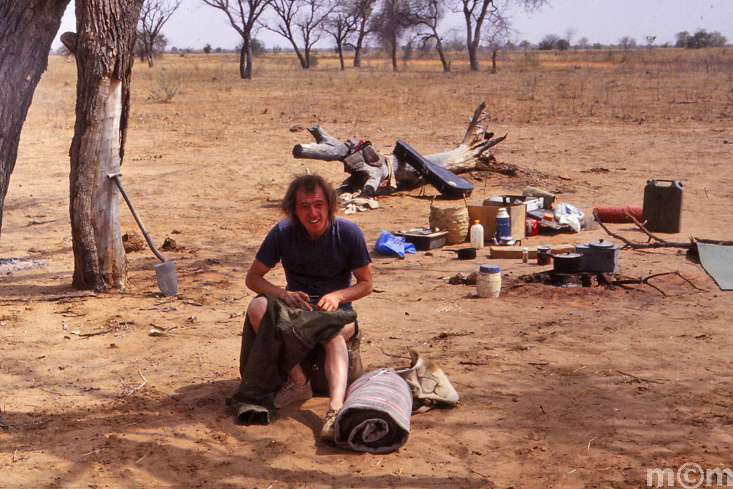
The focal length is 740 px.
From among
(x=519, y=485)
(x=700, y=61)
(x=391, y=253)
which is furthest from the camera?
(x=700, y=61)

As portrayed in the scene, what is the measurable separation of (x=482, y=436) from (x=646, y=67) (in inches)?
1203

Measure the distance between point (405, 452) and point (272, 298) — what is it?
3.14 feet

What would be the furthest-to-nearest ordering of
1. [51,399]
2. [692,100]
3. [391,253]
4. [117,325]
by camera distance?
[692,100] > [391,253] > [117,325] > [51,399]

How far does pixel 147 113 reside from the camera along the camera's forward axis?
17.5 metres

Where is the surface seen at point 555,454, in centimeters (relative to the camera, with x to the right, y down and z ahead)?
(79, 88, 310)

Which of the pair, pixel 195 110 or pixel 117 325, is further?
pixel 195 110

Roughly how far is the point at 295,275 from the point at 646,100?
1678 cm

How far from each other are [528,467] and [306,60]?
4114 cm

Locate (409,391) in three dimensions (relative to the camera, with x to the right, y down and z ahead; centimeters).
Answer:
(20, 69, 348)

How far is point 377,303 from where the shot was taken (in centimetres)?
555

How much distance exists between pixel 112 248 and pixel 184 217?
9.32 feet

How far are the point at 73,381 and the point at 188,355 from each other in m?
0.68

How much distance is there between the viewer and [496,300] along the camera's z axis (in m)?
5.54

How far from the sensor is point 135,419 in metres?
3.51

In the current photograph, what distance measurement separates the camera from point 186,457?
123 inches

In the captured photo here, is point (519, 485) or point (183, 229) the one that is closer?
point (519, 485)

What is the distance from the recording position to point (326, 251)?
3707 mm

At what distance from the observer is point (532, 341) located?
4566 millimetres

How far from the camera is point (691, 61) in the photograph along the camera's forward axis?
33.6m

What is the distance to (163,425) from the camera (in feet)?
11.3

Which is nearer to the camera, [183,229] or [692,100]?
[183,229]

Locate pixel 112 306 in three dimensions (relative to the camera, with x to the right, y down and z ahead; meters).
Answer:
(-1.86, 0.45, 5.40)
